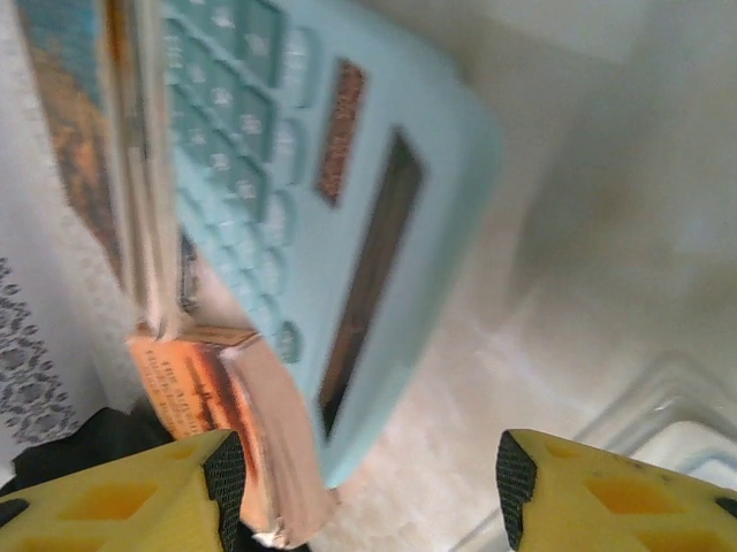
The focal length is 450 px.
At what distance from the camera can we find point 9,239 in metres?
0.476

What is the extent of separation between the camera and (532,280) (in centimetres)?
11.2

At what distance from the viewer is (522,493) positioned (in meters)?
0.076

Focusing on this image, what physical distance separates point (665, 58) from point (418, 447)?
0.473 ft

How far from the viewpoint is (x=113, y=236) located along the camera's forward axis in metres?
0.265

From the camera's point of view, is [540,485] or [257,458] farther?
[257,458]

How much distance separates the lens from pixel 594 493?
0.211 feet

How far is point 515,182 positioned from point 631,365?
0.165 feet

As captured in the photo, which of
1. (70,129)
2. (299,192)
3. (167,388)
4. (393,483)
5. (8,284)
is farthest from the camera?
(8,284)

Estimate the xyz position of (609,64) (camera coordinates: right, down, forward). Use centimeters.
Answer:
(4.5, -4.0, 8.4)

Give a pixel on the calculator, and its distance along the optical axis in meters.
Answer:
(335, 173), 0.106 meters

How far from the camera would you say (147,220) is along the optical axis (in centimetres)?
21.3

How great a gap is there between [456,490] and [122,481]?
0.430 ft

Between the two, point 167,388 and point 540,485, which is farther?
point 167,388

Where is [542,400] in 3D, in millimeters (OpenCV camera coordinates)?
(48, 33, 125)

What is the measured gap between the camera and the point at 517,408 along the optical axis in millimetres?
132

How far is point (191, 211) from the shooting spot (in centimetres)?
18.5

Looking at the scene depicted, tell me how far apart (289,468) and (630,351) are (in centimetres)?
17.3
